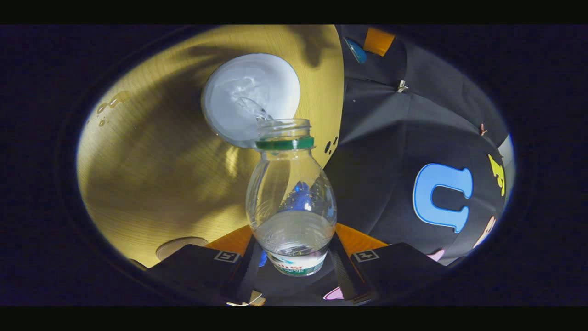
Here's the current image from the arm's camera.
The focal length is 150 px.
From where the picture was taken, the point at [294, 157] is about 8.5 cm away.
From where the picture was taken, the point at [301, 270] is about 10.4 cm away.
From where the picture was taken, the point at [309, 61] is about 22.5 cm away.
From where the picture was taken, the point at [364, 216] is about 41.9 cm away.
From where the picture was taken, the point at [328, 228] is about 9.7 cm away.
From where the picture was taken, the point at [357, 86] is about 48.4 cm away.
